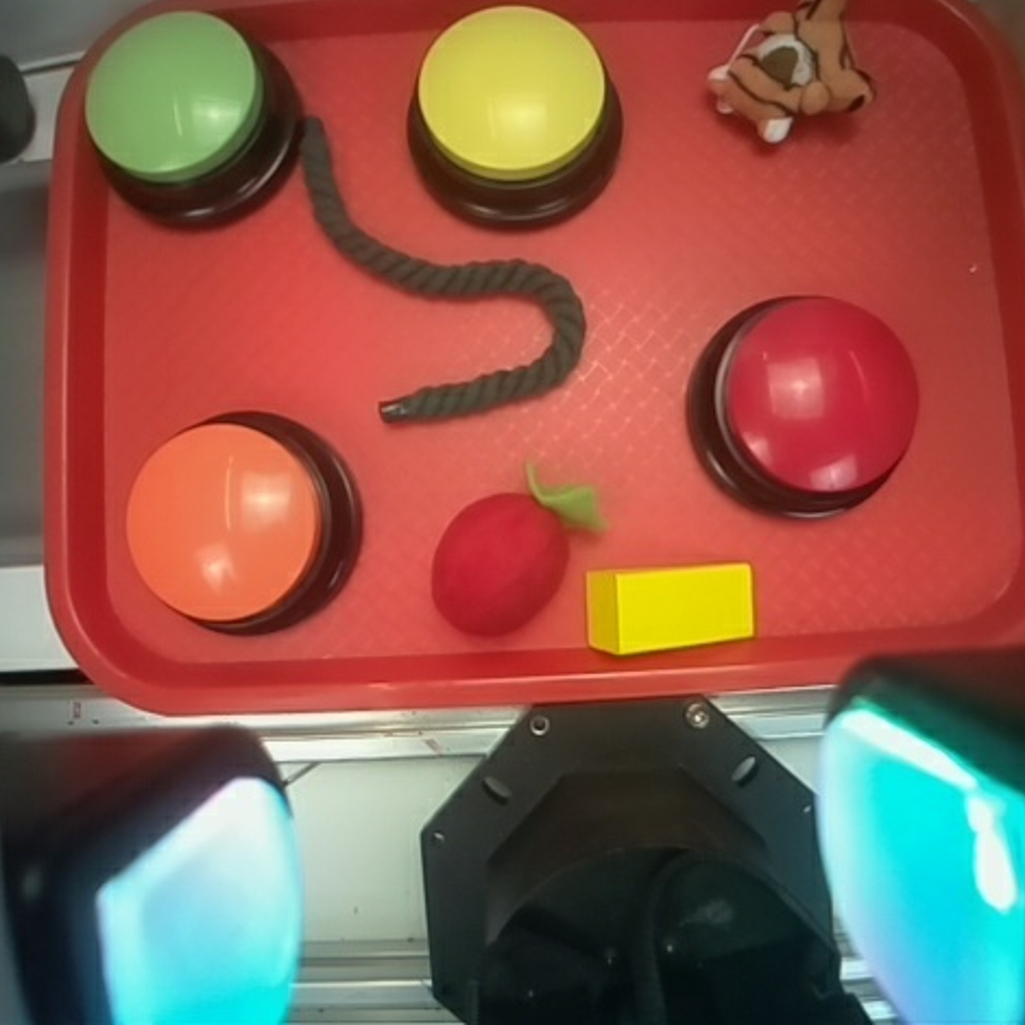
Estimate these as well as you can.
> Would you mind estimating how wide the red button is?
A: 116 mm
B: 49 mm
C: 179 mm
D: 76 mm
D
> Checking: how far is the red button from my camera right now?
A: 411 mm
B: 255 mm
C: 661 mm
B
